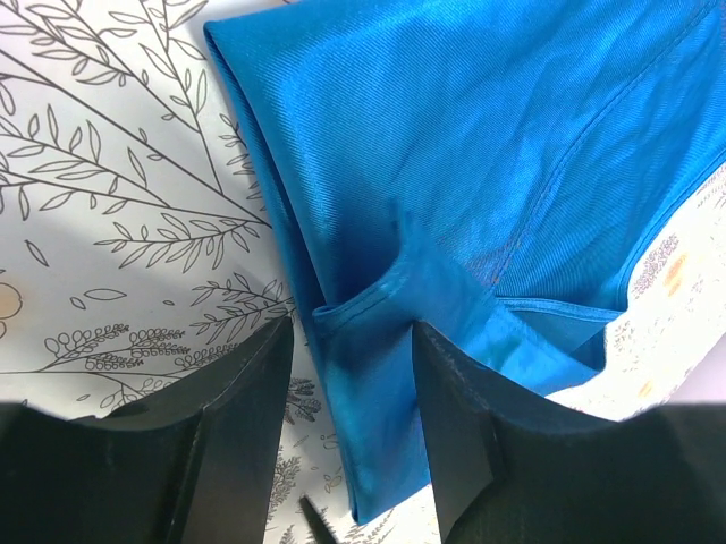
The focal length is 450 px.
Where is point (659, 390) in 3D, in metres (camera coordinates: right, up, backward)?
(0.463, -0.173, -0.667)

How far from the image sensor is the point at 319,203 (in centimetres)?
12.6

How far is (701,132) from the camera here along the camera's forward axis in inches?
10.63

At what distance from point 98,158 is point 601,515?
0.107 m

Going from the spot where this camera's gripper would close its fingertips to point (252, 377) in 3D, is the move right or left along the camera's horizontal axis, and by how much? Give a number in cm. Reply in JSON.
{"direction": "left", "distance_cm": 2.0}

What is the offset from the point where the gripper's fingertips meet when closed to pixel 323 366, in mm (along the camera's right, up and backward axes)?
(-10, -15, -12)

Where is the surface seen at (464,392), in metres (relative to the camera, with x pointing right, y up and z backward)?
(0.021, -0.022, -0.085)

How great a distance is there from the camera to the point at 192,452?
0.199 feet

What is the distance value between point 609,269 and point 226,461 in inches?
11.49

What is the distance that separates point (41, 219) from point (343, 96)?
0.075 meters

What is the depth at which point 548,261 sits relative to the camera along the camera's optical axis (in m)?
0.240

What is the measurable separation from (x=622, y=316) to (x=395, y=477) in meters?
0.259

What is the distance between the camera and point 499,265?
0.693ft

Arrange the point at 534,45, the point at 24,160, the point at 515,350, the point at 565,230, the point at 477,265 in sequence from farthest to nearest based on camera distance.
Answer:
the point at 515,350
the point at 565,230
the point at 477,265
the point at 534,45
the point at 24,160

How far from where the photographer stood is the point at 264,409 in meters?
0.107

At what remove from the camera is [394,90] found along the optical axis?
12.3cm

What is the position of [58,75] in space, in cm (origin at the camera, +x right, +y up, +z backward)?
(-5.7, 3.9, -8.5)

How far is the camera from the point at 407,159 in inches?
5.51

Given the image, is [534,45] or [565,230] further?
[565,230]

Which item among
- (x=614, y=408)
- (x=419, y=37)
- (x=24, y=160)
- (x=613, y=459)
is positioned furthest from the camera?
(x=614, y=408)

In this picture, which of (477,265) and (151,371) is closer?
(151,371)

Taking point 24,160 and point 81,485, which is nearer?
point 81,485

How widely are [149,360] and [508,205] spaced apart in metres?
0.151

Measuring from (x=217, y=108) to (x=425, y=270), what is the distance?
0.087 meters

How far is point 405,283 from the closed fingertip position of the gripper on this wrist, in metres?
0.024

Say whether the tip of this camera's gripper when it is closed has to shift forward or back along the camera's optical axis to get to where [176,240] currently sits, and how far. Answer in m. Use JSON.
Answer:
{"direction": "back", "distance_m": 0.035}

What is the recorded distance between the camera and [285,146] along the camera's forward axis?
0.111m
